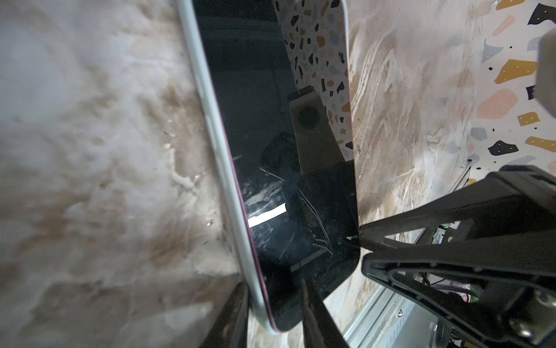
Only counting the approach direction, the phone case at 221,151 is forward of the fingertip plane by 0.011 m.
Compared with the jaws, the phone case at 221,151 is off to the left.
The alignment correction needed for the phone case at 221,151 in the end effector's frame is 0.020 m left and 0.064 m up.
